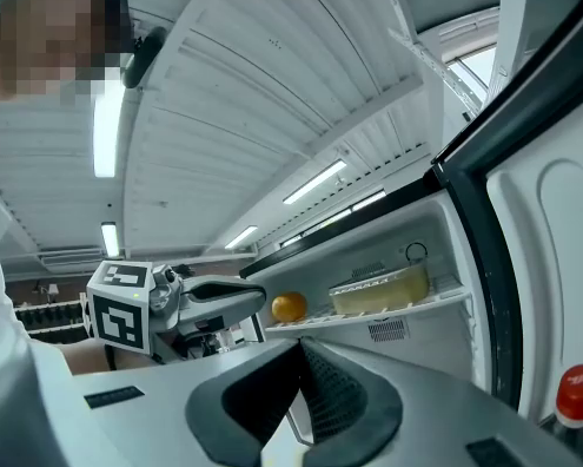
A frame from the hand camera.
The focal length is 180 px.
Could you check which is nearer to the camera, the spot at pixel (428,140) or the spot at pixel (346,223)?
(A) the spot at pixel (428,140)
(B) the spot at pixel (346,223)
Answer:
(B)
hey which is further back, the spot at pixel (360,234) or the spot at pixel (355,158)
(A) the spot at pixel (355,158)
(B) the spot at pixel (360,234)
Answer:
(A)
Find out if the spot at pixel (194,244) is farther than 8.4 ft from the camera
(A) Yes
(B) No
Answer:
(A)
Give me the range from the camera to the spot at pixel (246,214).
(A) 10.7 ft
(B) 1.1 ft
(C) 2.4 ft
(D) 5.1 ft
Answer:
(A)
Would you say the spot at pixel (230,290) sits under 0.3 ft away from the camera?
(A) No
(B) Yes
Answer:
(A)
